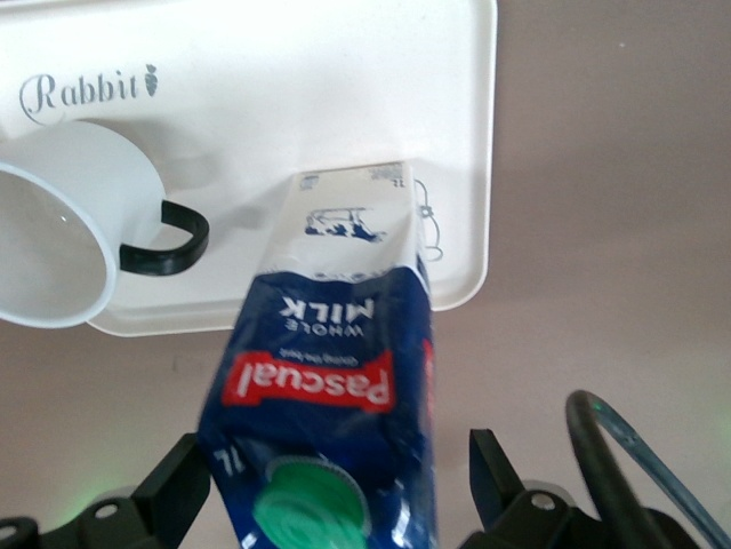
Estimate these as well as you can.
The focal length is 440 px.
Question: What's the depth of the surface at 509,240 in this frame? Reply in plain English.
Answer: The distance from the camera to the surface at 509,240 is 0.310 m.

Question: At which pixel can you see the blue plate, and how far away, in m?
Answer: This photo doesn't show any blue plate.

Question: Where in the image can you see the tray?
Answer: 344,93

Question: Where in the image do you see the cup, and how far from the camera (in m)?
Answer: 57,229, 0.276 m

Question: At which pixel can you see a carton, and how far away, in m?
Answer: 332,344, 0.153 m

